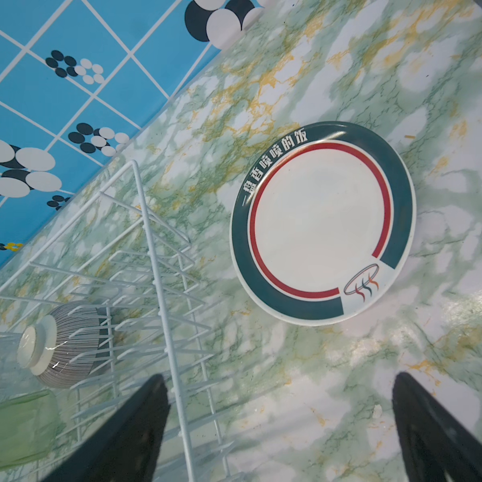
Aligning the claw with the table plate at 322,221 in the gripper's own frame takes 2 inches to the right and 1 inch down.
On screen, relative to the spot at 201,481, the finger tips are higher.
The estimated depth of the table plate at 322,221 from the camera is 10 inches.
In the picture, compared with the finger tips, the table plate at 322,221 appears higher.
